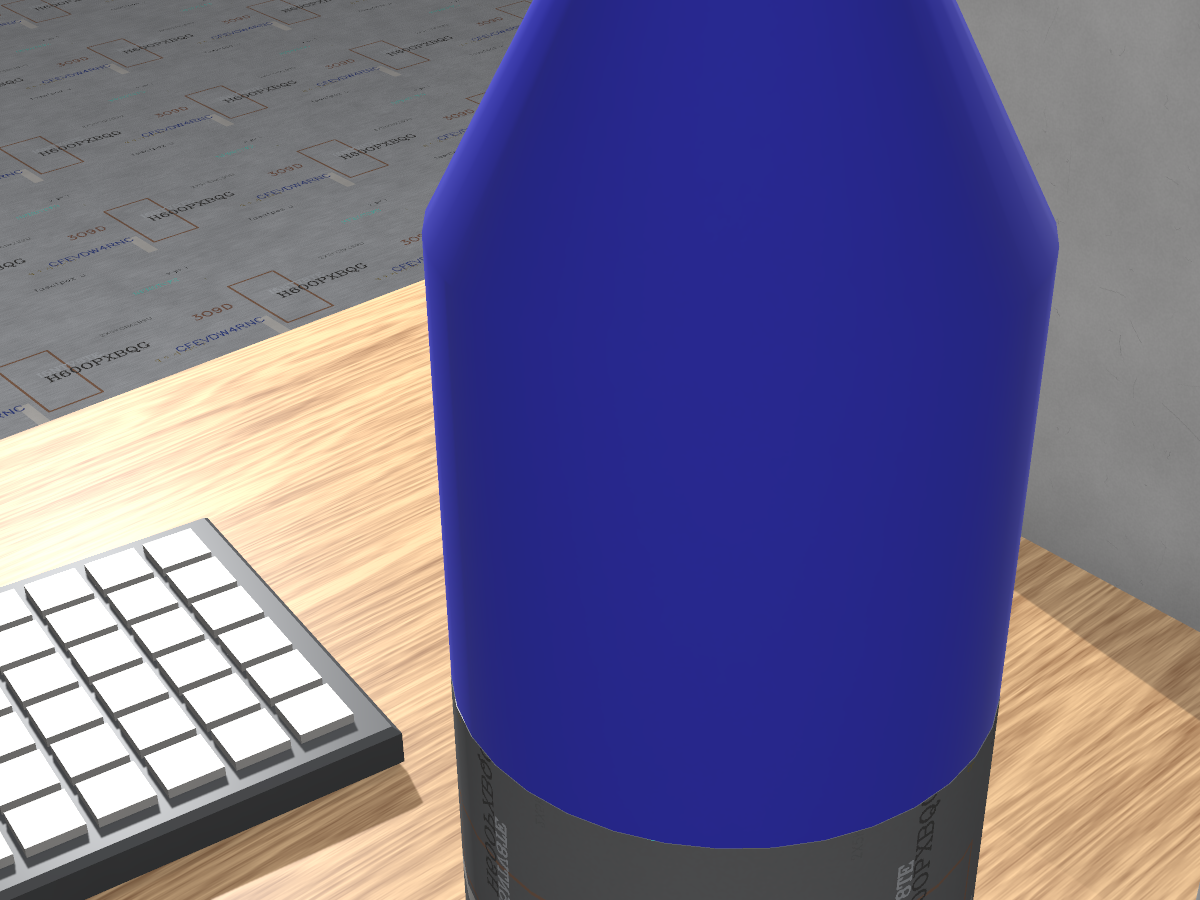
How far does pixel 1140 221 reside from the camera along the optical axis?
1.703 feet

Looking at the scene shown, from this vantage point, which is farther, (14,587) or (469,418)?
(14,587)

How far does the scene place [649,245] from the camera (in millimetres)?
219

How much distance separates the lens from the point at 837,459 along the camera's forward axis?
0.741ft

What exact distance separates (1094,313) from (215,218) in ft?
8.284

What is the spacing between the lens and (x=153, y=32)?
12.200 ft

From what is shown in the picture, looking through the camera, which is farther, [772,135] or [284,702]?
[284,702]

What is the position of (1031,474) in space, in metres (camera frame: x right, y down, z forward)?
(0.139, 0.008, 0.586)

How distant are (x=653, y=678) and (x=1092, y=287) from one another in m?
0.336

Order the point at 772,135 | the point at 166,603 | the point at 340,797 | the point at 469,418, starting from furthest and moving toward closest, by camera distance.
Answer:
the point at 166,603 > the point at 340,797 > the point at 469,418 > the point at 772,135

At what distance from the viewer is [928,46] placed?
224mm

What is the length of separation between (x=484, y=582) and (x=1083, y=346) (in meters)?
0.340

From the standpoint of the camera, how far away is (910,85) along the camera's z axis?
0.222 meters

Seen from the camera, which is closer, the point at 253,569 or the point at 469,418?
the point at 469,418

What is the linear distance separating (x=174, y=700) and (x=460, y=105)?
2931 mm

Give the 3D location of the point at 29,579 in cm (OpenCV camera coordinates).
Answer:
(-17.5, 4.0, 56.0)

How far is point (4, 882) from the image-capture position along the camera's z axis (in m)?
0.450

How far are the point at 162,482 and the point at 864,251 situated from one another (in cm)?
45.4

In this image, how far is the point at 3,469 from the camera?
0.642m

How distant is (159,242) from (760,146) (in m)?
2.744

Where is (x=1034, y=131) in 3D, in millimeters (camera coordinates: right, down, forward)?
(128, -94, 538)

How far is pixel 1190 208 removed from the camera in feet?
1.655

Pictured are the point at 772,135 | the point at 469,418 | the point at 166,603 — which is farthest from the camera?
the point at 166,603
